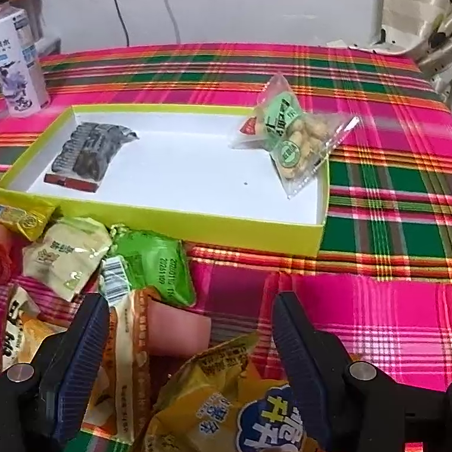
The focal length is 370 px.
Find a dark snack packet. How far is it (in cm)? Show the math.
Pixel: (87, 152)
Endpoints: (64, 186), (113, 123)
Apparent span = √((113 − 64)² + (186 − 123)²) = 80 px
Actual span ≈ 7.9 cm
Distance from the camera = focal length × actual span ÷ apparent span = 370 × 7.9 ÷ 80 = 36.5 cm
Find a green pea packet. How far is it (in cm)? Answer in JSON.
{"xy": [155, 261], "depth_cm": 22.2}
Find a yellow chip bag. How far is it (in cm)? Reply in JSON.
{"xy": [231, 432], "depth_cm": 12.1}
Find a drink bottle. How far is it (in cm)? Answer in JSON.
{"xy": [17, 62], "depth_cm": 42.3}
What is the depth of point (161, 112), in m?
0.378
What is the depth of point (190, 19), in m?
0.775
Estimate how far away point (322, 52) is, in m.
0.554
